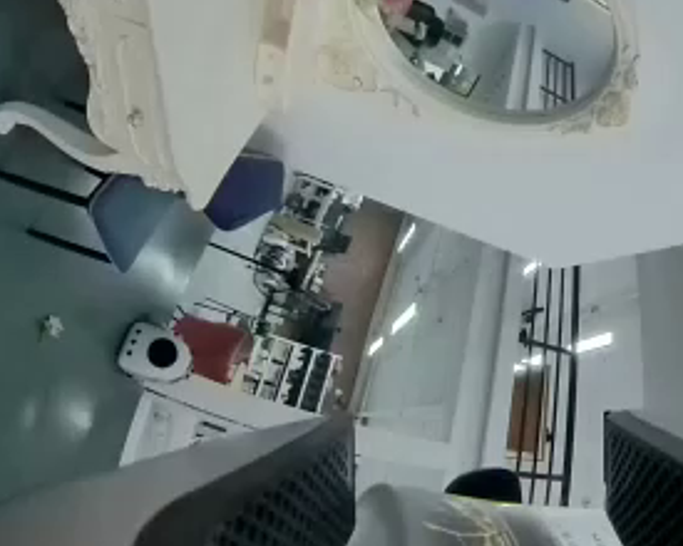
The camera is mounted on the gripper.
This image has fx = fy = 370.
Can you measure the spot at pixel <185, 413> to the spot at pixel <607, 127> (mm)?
A string stretched from the spot at pixel <185, 413> to the spot at pixel <607, 127> would measure 3094 mm.
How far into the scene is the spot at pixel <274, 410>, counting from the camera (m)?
Relative to the camera, the spot at pixel <274, 410> sits at a depth of 2.844 m.
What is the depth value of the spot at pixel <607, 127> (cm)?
From the viewpoint of this photo, the spot at pixel <607, 127> is 68.1 cm away.
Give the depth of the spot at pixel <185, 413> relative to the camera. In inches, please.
Along the camera's viewing axis, the spot at pixel <185, 413> is 110.9 in out.
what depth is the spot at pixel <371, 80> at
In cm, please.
The spot at pixel <371, 80> sits 88.1 cm from the camera.
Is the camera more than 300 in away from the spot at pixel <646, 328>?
No.
